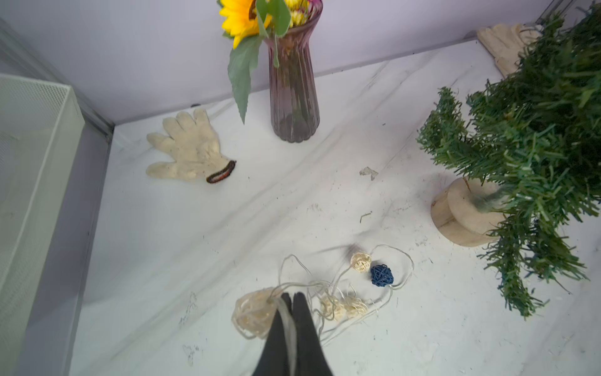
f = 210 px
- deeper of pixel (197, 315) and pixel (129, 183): pixel (129, 183)
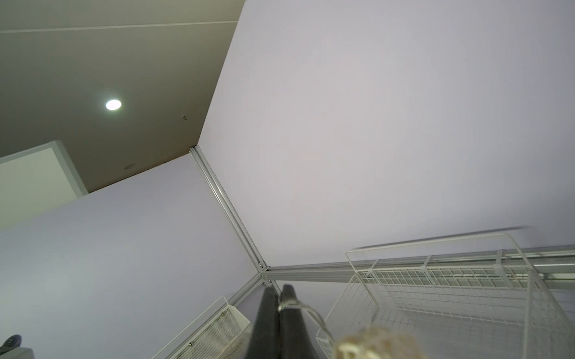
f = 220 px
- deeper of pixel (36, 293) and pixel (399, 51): pixel (36, 293)
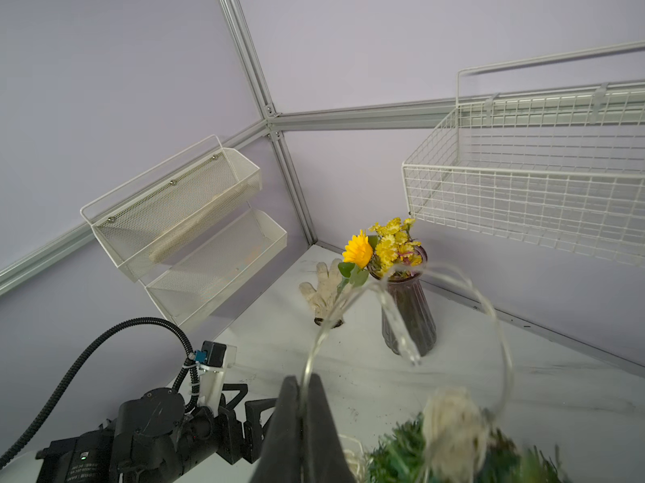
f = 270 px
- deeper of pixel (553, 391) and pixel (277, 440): pixel (553, 391)
